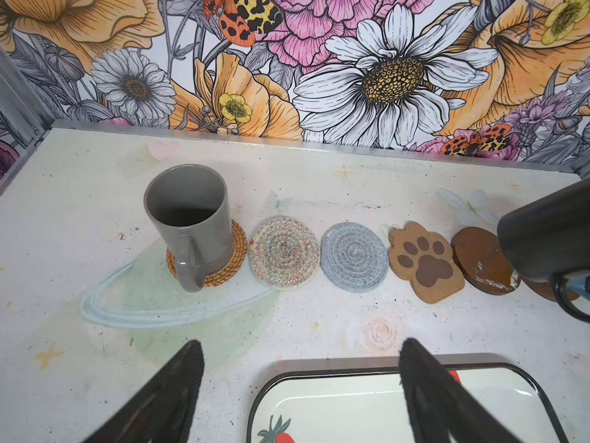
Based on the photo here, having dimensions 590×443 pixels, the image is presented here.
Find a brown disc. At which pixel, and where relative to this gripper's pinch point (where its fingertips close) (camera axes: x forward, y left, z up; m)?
[482,260], offset (0.297, -0.301, -0.011)

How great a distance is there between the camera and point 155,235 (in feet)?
1.197

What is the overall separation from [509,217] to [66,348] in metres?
0.510

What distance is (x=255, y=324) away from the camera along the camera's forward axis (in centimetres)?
31.8

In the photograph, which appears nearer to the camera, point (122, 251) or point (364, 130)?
point (122, 251)

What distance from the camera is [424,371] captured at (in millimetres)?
78

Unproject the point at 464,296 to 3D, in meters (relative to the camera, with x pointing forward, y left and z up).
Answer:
(0.369, -0.255, -0.105)

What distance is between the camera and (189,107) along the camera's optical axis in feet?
1.545

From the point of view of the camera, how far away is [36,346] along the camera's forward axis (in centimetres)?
28.4

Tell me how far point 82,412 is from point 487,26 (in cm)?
68.9

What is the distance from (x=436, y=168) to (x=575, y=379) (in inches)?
14.33

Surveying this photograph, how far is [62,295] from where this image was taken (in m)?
0.311

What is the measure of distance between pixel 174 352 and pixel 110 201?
0.779 feet

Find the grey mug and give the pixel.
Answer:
[187,219]

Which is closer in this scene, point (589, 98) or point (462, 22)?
point (462, 22)

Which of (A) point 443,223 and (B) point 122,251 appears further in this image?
(A) point 443,223

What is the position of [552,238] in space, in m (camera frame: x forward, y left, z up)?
(0.227, -0.244, -0.015)

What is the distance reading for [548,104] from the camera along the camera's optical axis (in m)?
0.469

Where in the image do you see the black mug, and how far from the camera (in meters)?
(563, 233), 0.219 meters

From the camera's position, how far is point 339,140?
1.751 ft
